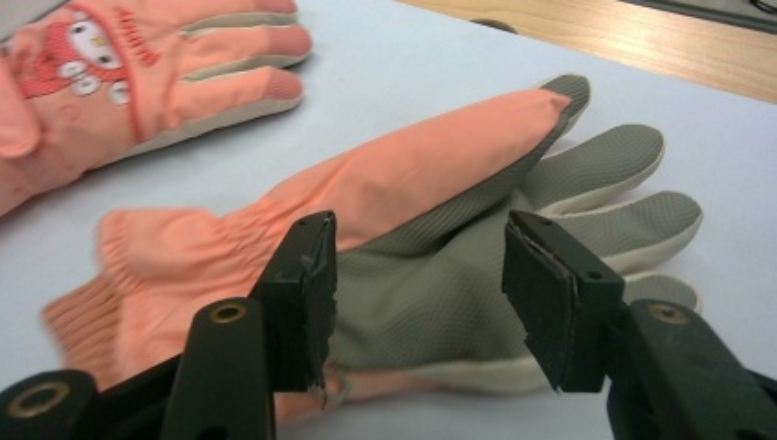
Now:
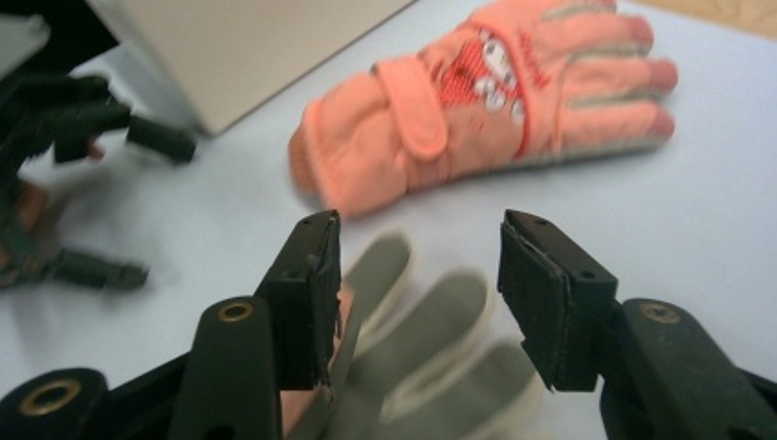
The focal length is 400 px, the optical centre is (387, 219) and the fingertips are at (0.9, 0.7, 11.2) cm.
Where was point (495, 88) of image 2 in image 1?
[84, 72]
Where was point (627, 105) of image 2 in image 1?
[241, 73]
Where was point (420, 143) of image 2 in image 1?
[4, 143]
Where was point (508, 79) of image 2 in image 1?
[106, 61]
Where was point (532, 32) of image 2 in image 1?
[136, 9]
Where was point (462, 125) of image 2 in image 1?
[54, 116]
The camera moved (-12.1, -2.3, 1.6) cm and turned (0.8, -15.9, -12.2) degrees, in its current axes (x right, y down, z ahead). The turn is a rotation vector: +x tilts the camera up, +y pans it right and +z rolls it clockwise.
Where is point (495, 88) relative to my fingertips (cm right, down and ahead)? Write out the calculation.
Same point in image 1: (84, 72)
Lens distortion: small
Without the rotation = (84, 72) rotated by (-0.8, 15.9, 12.2) degrees = (262, 56)
Shift in x = 262 - 495 = -233 px
Pixels from centre = 262 - 387 = -125 px
Depth = (focal length * move right - pixels from centre * move ahead) / shift = (400 * (-12.1) - (-125) * 1.6) / (-233) = (-4840 - (-200)) / (-233) = -4640 / (-233) = 19.9 cm
Right of the camera = (x - centre x) * depth / focal length = (495 - 387) * 19.9 / 400 = 5.4 cm
Down from the camera = (y - centre y) * depth / focal length = (88 - 219) * 19.9 / 400 = -6.5 cm
Offset = (right, down, depth) - fingertips = (5.4, -6.5, 19.9) - (0.9, 0.7, 11.2) = (4.5, -7.2, 8.7) cm
Is that point where the fingertips would close? no
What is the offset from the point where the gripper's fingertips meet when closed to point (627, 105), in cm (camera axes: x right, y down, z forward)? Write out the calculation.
Same point in image 1: (241, 73)
Lens distortion: small
Without the rotation = (241, 73) rotated by (-0.8, 15.9, 12.2) degrees = (389, 72)
Shift in x = 389 - 627 = -238 px
Pixels from centre = 389 - 387 = 2 px
Depth = (focal length * move right - pixels from centre * move ahead) / shift = (400 * (-12.1) - 2 * 1.6) / (-238) = (-4840 - 3.2) / (-238) = -4843.2 / (-238) = 20.3 cm
Right of the camera ≈ 12.3 cm
Down from the camera ≈ -5.9 cm
Offset = (right, down, depth) - fingertips = (12.3, -5.9, 20.3) - (0.9, 0.7, 11.2) = (11.4, -6.6, 9.1) cm
Is that point where the fingertips would close? no
